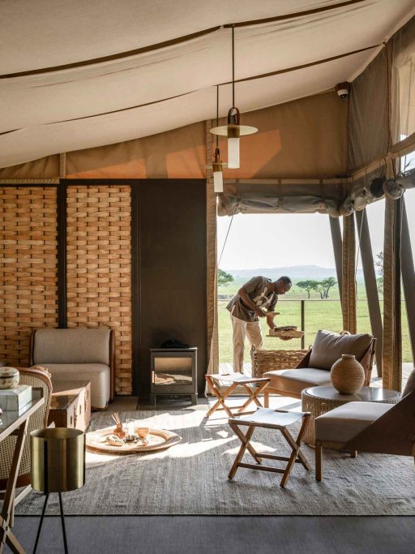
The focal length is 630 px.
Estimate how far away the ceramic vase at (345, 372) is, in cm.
531.2
